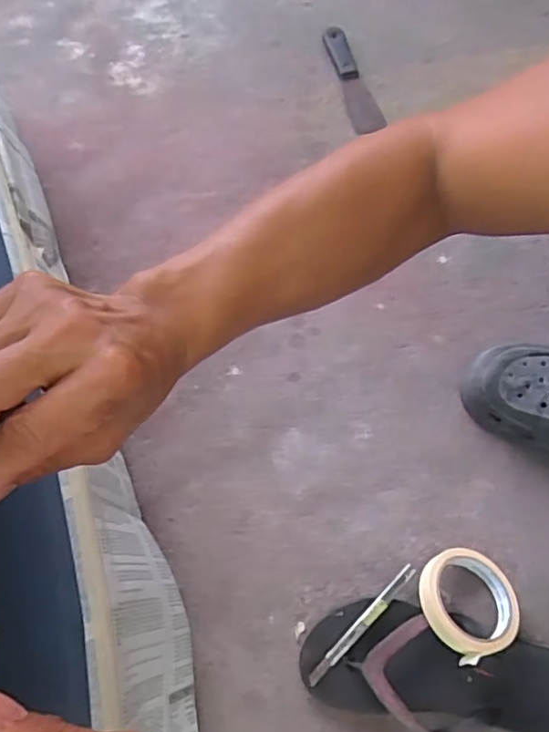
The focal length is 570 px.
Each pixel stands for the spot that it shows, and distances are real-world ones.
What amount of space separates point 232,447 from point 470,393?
0.273 m

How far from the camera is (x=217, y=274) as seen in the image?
32.0 cm

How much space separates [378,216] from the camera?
34.7 centimetres

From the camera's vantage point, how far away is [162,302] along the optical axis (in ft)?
1.028

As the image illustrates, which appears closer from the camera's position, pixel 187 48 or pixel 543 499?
pixel 543 499

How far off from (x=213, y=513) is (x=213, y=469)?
0.049 metres

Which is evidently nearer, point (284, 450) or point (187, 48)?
point (284, 450)

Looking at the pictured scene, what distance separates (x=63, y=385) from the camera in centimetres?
23.7

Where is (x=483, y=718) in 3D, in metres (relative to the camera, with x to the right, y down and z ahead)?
(0.195, 0.329, 0.534)

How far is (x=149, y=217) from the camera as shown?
0.764 m

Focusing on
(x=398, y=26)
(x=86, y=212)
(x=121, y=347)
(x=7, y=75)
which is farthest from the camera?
(x=398, y=26)

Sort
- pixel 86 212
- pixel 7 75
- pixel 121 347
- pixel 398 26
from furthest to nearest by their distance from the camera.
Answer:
pixel 398 26 > pixel 7 75 > pixel 86 212 > pixel 121 347

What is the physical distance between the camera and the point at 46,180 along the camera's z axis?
75.4 cm

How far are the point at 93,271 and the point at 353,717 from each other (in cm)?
58.0

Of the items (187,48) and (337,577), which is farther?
(187,48)

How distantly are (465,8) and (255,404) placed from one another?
2.602 feet

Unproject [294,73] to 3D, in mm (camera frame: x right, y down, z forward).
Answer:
(30, -445, 873)

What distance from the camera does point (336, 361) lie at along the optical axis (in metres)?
0.687

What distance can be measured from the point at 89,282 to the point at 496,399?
1.648ft

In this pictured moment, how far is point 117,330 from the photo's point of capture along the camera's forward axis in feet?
0.866

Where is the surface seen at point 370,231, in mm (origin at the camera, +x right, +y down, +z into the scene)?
(58, -81, 348)

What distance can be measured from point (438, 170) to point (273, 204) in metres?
0.099

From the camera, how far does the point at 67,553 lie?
0.400 metres
